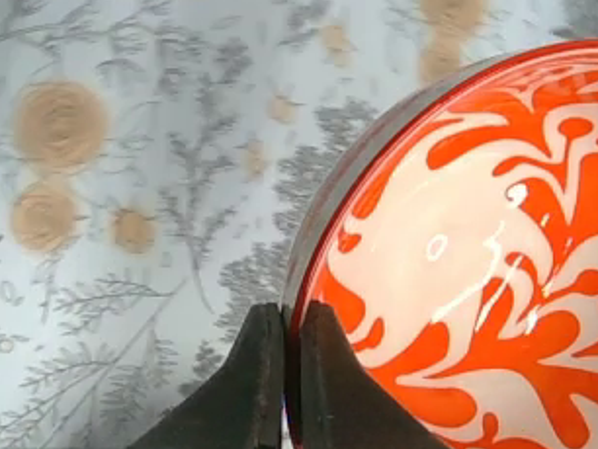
The distance between the lens and the surface at (124, 323) is 0.353 metres.
The surface at (186, 379) is at a depth of 0.367 metres.
Relative to the camera, the surface at (485, 395) sits at a depth of 0.190 metres.
Between the surface at (155, 137) and the surface at (303, 422), the more distant from the lens is the surface at (155, 137).
The surface at (155, 262) has a depth from the camera of 0.357 metres.
In the real scene, the surface at (0, 26) and the surface at (485, 395) are separated by 0.253 metres, point to point.
The distance between the lens and the surface at (0, 26) is 0.325 metres.
